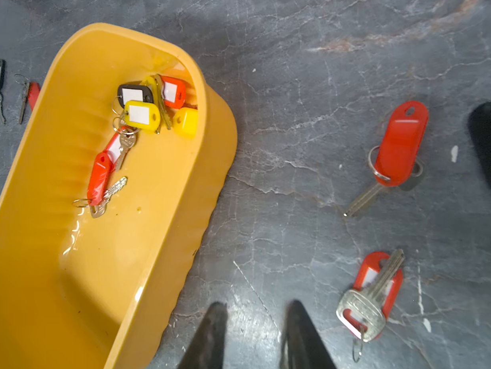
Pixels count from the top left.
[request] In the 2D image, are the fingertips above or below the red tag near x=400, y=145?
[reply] In the 2D image, the fingertips are below the red tag near x=400, y=145.
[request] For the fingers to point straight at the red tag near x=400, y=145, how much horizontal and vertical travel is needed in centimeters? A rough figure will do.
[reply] Centering the claw on the red tag near x=400, y=145 means moving it 8 cm to the right and 2 cm up.
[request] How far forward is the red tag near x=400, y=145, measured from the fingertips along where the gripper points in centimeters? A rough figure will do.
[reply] To be level with the red tag near x=400, y=145, the gripper must still advance 8 cm.
